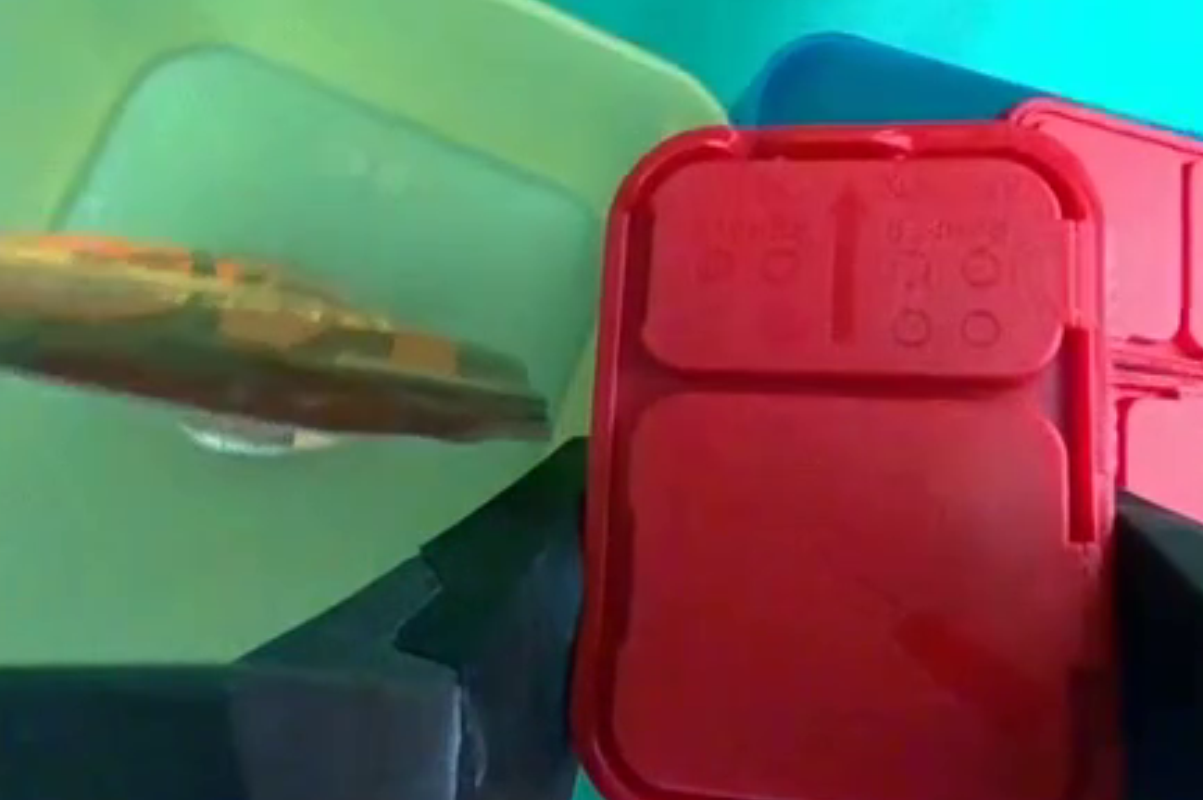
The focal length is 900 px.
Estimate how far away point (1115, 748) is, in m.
0.076
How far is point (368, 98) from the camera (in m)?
0.205
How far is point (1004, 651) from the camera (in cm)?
7.4
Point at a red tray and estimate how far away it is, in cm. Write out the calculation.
Location: (845, 654)
Edges: (593, 480), (1104, 468)
Span in pixels = sqrt((1104 - 593)^2 + (480 - 468)^2) = 511 px
Physical span ≈ 4.4 cm
Depth = focal length * physical span / span in pixels = 900 * 4.4 / 511 = 7.7 cm
